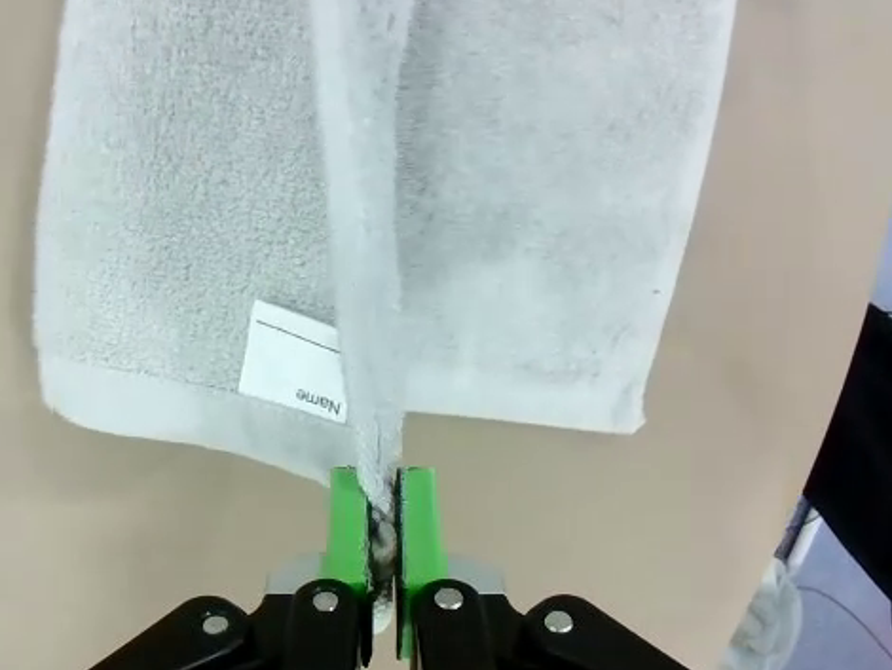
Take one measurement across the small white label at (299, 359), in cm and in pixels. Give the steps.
Actual size ≈ 2.9 cm
Edges: (286, 405), (312, 319)
Size in pixels = √((312 - 286)² + (405 - 319)²) = 90 px
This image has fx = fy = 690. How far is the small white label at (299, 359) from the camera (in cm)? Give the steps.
Depth = focal length · actual size / size in pixels = 690 · 2.9 / 90 = 22.2 cm
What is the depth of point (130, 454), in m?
0.22
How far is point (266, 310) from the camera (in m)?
0.21
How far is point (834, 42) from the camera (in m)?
0.21
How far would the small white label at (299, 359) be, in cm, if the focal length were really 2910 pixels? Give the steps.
Depth = focal length · actual size / size in pixels = 2910 · 2.9 / 90 = 93.8 cm
